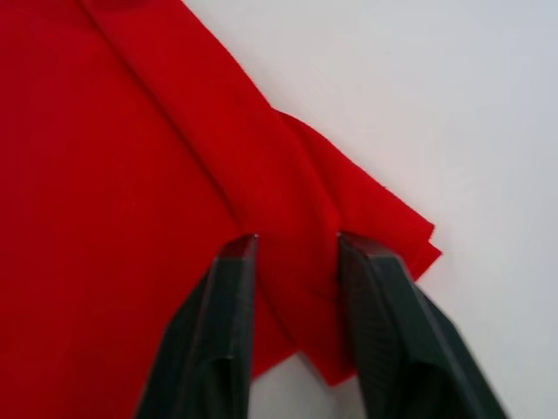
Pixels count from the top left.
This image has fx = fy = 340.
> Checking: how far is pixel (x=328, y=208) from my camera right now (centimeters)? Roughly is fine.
Its depth is about 10 centimeters.
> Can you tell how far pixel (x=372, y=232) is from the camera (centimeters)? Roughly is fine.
Close to 10 centimeters.
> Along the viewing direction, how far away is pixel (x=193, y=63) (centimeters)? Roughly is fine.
13 centimeters.
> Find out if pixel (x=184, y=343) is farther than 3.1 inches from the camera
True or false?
false
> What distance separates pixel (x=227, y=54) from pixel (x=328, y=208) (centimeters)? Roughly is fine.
They're about 7 centimeters apart.
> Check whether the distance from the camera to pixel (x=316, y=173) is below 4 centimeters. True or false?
false
